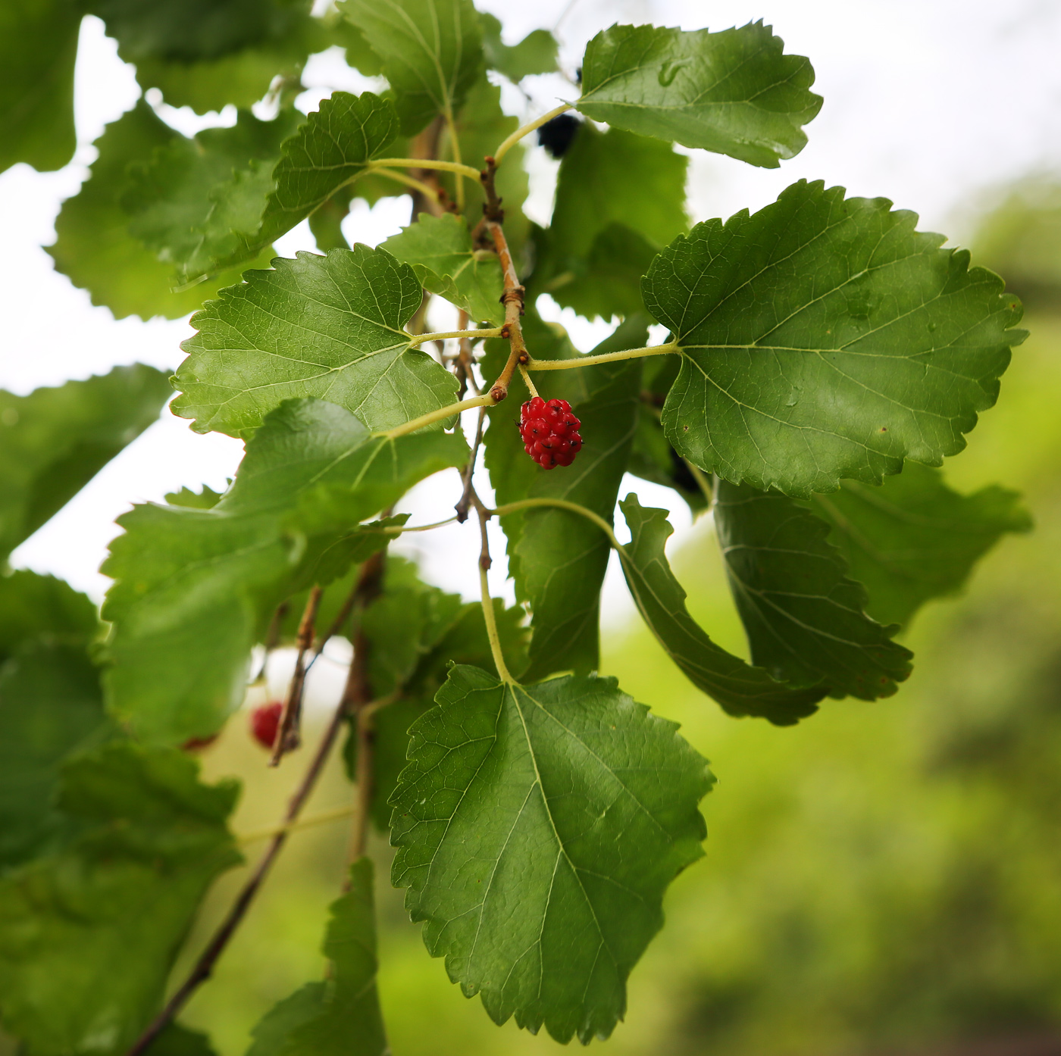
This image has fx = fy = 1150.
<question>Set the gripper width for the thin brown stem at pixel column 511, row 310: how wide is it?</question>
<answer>The span of the thin brown stem at pixel column 511, row 310 from edge to edge is 3 mm.</answer>
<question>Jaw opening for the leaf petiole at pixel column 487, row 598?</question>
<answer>Edge to edge, the leaf petiole at pixel column 487, row 598 spans 2 mm.</answer>
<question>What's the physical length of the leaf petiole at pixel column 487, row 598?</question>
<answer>The span of the leaf petiole at pixel column 487, row 598 along its longest direction is 41 mm.</answer>
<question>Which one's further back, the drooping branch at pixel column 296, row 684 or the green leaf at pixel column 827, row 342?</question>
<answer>Ranking the drooping branch at pixel column 296, row 684 and the green leaf at pixel column 827, row 342 by depth, the farther comes out as the drooping branch.</answer>
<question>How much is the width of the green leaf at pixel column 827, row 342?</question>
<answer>The physical width of the green leaf at pixel column 827, row 342 comes out to 68 mm.</answer>
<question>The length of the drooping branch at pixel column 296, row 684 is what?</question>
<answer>A ruler laid along the drooping branch at pixel column 296, row 684 would read about 43 mm.</answer>
